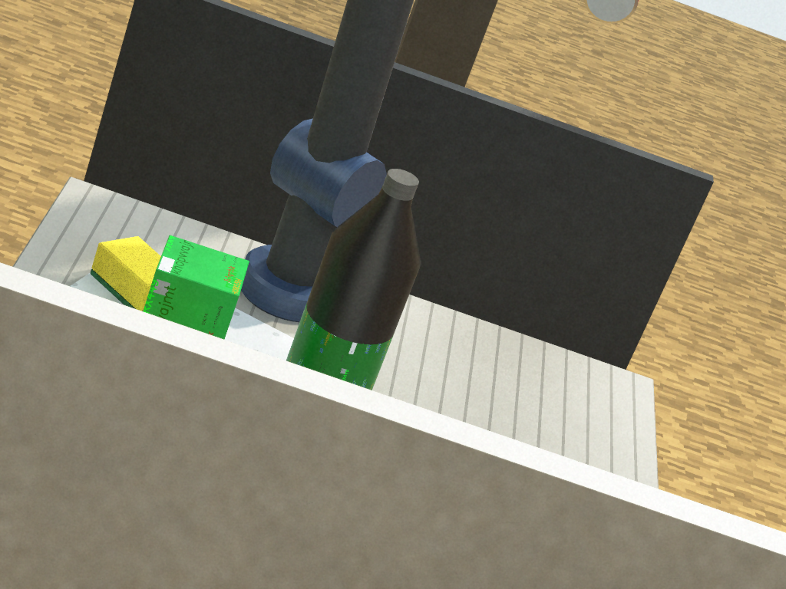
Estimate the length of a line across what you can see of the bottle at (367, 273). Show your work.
Actual span ~ 8.6 cm
Edges: (323, 257), (411, 289)
Apparent span = sqrt((411 - 323)**2 + (289 - 257)**2) = 94 px
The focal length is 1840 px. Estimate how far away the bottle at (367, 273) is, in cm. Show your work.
Distance = focal length * actual span / apparent span = 1840 * 8.6 / 94 = 168.3 cm
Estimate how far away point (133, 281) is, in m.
1.91
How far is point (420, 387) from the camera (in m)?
1.99
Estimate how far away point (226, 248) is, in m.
2.11
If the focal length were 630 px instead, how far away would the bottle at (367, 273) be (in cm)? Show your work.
Distance = focal length * actual span / apparent span = 630 * 8.6 / 94 = 57.6 cm
